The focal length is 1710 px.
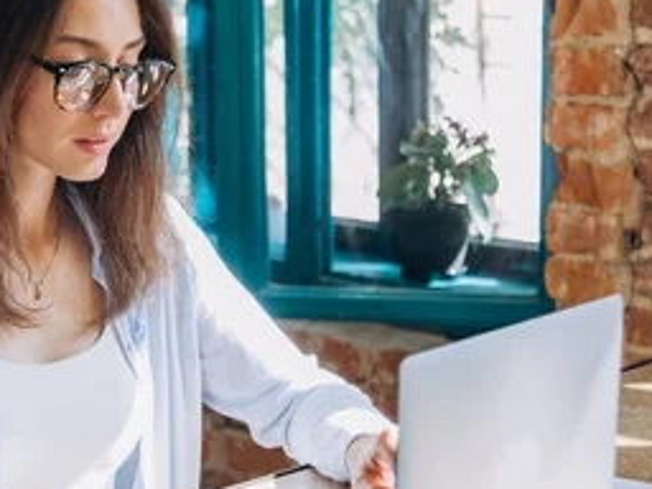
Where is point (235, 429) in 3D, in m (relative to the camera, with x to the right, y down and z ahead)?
(-0.20, 0.41, 3.80)

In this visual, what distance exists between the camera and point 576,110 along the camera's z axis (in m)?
3.14

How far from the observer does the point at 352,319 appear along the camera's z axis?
361 centimetres

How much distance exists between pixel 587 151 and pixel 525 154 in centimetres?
30

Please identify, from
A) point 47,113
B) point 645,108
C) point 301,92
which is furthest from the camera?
point 301,92

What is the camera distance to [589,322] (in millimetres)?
1621

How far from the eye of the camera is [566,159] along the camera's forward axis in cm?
319

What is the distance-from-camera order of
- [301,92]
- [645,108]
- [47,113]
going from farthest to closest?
[301,92] → [645,108] → [47,113]

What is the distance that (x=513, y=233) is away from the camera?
138 inches

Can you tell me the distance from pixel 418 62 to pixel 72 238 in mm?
1412

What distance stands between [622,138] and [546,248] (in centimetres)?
33

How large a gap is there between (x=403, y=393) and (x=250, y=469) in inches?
96.7

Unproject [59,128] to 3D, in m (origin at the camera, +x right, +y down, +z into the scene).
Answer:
(-0.32, -0.14, 2.06)

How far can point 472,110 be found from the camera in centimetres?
348

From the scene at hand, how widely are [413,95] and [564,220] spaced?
19.3 inches

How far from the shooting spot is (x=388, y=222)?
11.9 ft

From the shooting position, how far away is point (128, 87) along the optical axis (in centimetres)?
209

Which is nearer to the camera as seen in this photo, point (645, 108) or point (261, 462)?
point (645, 108)

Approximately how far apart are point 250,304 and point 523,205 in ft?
4.00

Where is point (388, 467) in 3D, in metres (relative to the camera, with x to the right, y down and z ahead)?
(0.07, 0.25, 1.94)

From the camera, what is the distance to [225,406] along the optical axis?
2.32 metres

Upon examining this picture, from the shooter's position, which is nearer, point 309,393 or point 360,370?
point 309,393

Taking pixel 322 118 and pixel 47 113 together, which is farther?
pixel 322 118
